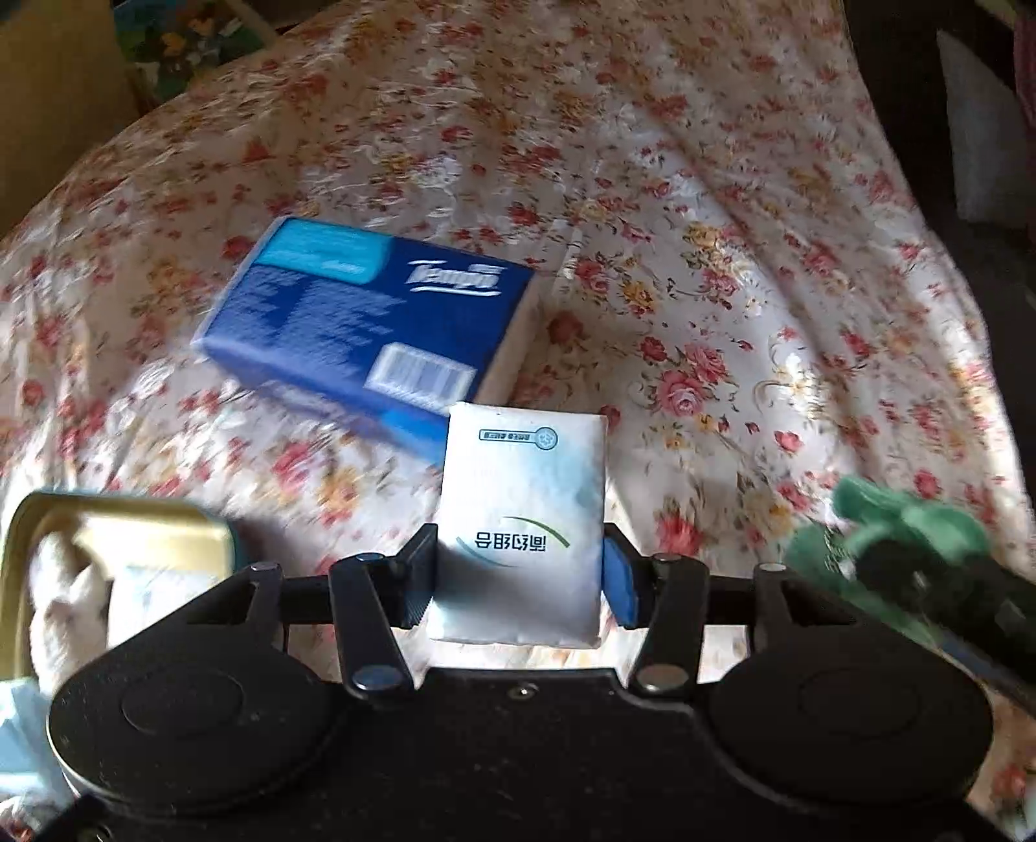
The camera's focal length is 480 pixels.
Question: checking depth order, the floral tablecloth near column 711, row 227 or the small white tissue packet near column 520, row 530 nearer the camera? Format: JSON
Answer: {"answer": "small white tissue packet"}

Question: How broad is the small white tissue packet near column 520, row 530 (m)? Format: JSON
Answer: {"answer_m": 0.048}

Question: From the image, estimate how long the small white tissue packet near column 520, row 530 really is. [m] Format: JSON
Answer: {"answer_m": 0.069}

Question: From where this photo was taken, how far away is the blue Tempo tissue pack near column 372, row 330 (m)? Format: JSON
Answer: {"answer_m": 0.196}

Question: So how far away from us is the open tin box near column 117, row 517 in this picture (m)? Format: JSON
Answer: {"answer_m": 0.208}

